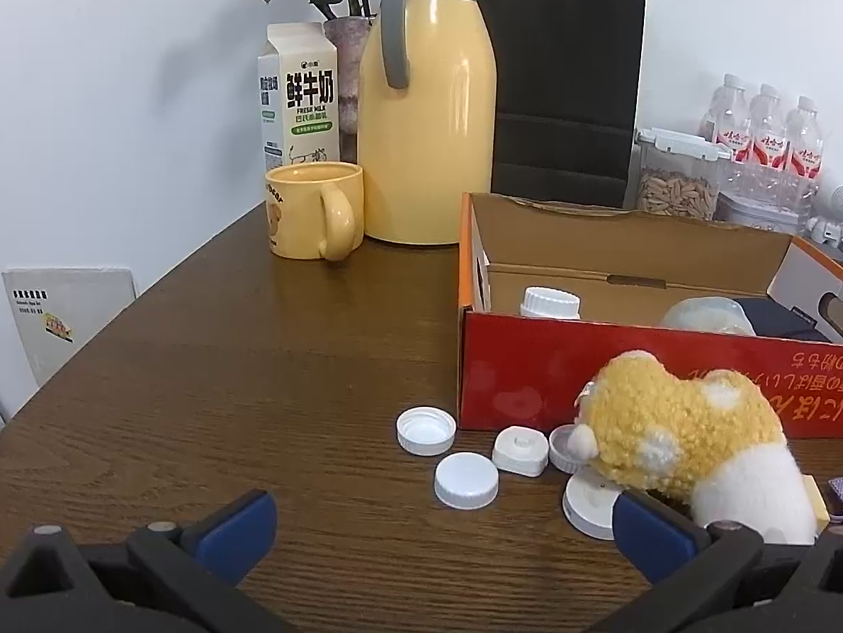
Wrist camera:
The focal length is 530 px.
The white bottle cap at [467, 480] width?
approx. 2.9 cm

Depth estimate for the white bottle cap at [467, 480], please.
approx. 23.7 cm

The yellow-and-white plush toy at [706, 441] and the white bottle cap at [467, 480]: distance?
approx. 10.8 cm

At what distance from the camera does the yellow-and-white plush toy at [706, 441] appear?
approx. 20.5 cm

